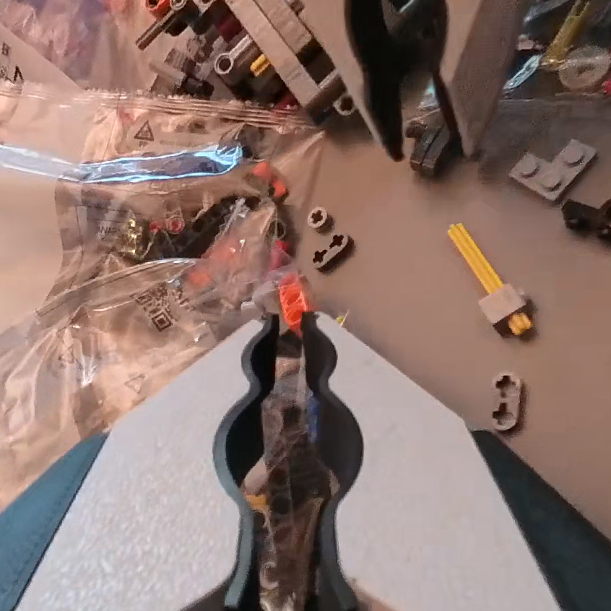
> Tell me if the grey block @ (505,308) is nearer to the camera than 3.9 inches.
No
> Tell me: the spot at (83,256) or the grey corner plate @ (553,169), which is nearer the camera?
The grey corner plate @ (553,169)
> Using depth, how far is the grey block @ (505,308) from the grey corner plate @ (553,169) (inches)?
1.6 inches
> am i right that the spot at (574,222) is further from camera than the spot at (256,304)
No
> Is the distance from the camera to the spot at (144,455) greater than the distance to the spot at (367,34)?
No
